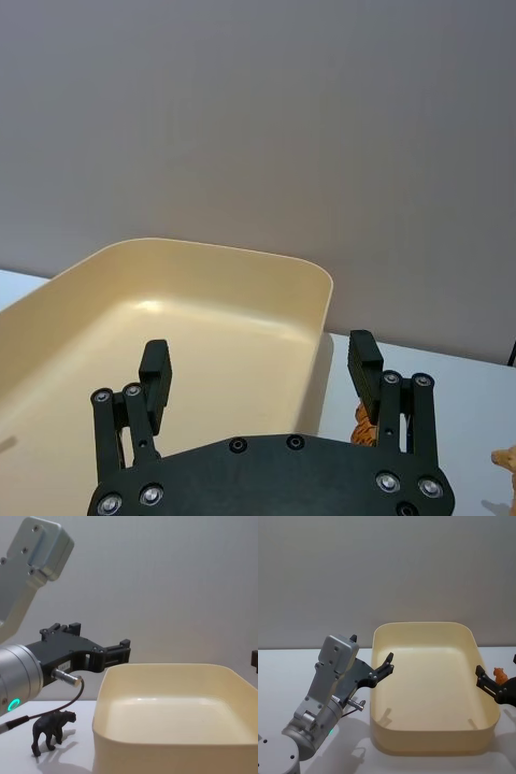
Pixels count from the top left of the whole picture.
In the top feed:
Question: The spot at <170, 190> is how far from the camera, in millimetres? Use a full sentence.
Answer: From where the picture was taken, the spot at <170, 190> is about 445 millimetres away.

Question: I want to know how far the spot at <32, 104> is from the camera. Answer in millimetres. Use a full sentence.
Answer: From where the picture was taken, the spot at <32, 104> is about 444 millimetres away.

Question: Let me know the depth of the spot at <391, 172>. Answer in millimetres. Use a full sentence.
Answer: As far as I can tell, the spot at <391, 172> is 384 millimetres from the camera.

